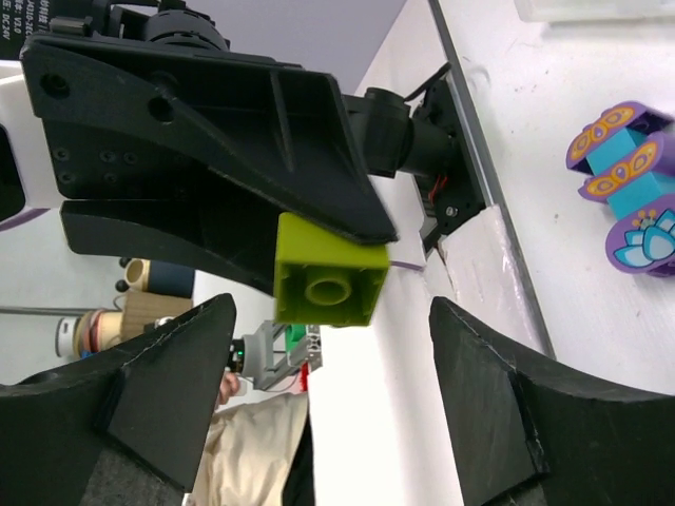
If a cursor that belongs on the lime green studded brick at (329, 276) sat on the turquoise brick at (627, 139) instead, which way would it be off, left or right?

right

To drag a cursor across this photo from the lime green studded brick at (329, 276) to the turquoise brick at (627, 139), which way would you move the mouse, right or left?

right

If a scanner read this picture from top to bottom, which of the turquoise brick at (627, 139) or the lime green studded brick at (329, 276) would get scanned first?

the turquoise brick

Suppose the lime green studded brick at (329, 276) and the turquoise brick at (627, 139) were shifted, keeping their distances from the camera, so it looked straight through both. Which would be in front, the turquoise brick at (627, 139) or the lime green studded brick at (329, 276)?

the lime green studded brick

